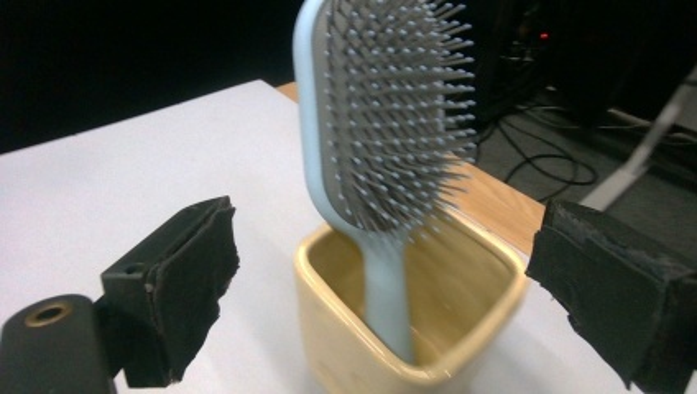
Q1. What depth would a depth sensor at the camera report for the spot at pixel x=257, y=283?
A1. 27.3 centimetres

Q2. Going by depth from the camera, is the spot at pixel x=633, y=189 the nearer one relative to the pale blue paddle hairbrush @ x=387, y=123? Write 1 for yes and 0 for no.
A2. 0

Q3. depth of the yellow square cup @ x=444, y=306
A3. 21.5 centimetres

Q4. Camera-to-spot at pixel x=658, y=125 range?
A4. 124.7 centimetres

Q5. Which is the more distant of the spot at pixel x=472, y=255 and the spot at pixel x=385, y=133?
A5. the spot at pixel x=472, y=255

